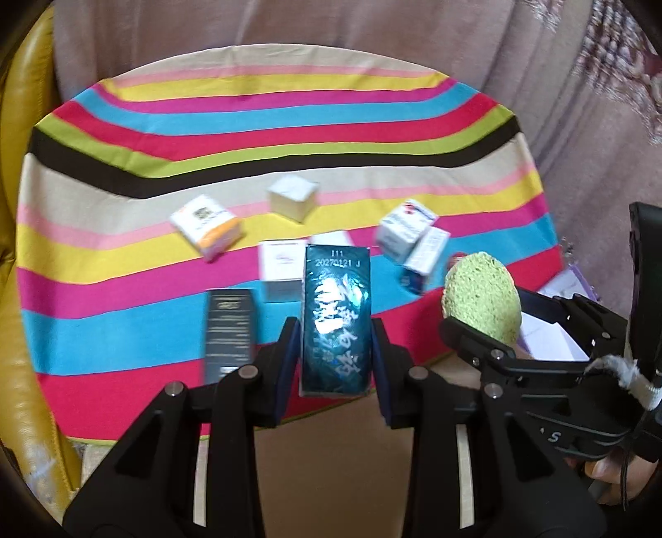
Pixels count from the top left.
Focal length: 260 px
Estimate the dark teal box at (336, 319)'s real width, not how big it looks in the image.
3 cm
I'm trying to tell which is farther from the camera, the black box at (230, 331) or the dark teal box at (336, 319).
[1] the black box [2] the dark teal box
[1]
